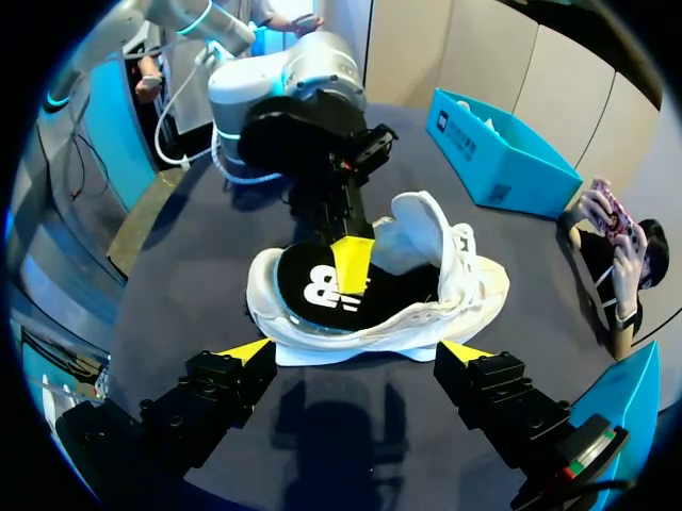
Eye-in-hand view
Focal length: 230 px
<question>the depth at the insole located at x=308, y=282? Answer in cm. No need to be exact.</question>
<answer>15 cm</answer>
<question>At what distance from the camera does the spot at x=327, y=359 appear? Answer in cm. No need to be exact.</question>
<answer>21 cm</answer>
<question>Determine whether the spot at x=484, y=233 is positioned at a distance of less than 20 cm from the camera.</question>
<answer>No</answer>
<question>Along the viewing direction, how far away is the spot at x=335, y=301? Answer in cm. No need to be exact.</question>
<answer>15 cm</answer>
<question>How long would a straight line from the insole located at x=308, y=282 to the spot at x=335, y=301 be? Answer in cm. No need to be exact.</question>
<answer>2 cm</answer>
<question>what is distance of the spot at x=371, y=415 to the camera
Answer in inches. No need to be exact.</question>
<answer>7 in</answer>
